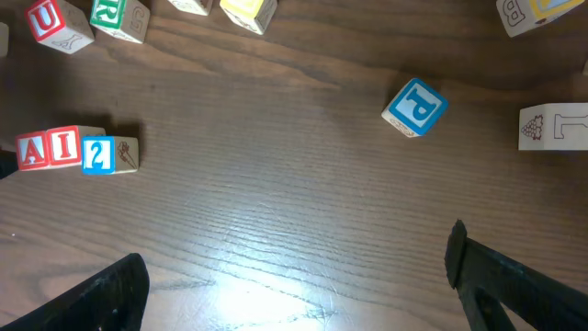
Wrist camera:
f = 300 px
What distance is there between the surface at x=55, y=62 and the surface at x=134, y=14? about 3.9 inches
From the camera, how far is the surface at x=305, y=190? about 9.7 inches
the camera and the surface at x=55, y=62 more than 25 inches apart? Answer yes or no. no
